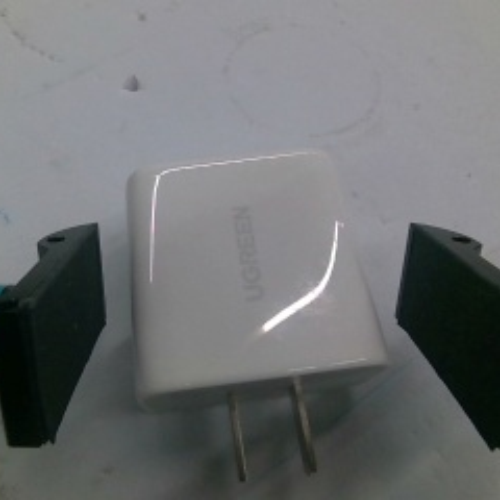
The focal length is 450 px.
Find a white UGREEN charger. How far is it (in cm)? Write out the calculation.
Position in the image: (257, 328)
Endpoints: (136, 331), (372, 305)
Apparent span = √((372 − 136)² + (331 − 305)²) = 237 px
Real span ≈ 4.4 cm
Distance = focal length × real span / apparent span = 450 × 4.4 / 237 = 8.4 cm
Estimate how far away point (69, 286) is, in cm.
8.2
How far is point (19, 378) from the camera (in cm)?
6.9
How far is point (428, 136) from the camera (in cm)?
13.5
